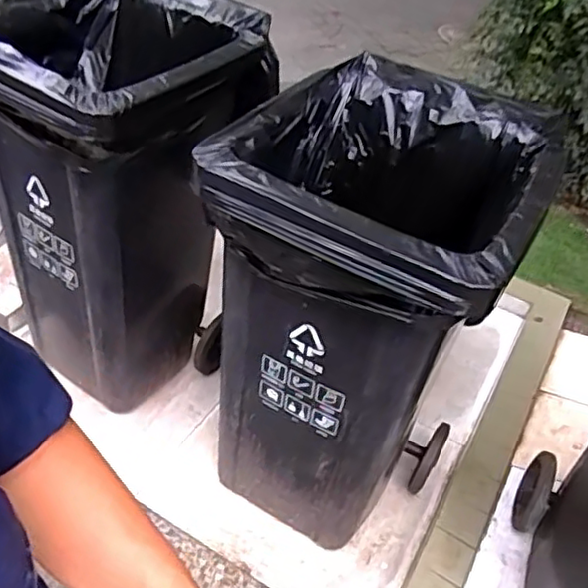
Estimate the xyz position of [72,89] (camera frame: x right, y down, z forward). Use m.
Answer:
(-0.335, -0.308, 0.967)

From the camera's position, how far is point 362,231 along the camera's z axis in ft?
2.663

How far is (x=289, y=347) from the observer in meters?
1.063

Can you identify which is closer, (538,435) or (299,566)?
(299,566)

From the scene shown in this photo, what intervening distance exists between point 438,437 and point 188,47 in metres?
1.036

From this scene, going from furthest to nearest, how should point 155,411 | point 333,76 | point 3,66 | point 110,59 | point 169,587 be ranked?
point 155,411, point 110,59, point 333,76, point 3,66, point 169,587

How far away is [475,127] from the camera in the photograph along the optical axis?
1107mm

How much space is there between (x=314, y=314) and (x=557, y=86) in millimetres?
1672

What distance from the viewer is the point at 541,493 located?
141.2 centimetres

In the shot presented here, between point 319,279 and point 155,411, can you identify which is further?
point 155,411

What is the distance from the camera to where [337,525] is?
51.95 inches

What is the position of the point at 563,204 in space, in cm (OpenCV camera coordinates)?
(102.2, -33.6, 251.1)

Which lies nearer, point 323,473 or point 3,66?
point 3,66

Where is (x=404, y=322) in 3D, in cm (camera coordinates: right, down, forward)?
(15.0, 4.0, 89.0)

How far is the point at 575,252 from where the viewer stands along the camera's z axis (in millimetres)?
2274

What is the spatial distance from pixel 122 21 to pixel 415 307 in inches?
35.89

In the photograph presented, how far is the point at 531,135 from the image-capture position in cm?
107.1

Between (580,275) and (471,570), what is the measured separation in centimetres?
120.9

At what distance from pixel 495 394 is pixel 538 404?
0.112 m

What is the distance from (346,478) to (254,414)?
20.9cm

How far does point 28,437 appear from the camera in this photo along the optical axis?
0.351 meters

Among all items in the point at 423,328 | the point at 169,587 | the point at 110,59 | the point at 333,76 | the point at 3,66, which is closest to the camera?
the point at 169,587

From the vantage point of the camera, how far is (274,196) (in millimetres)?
858
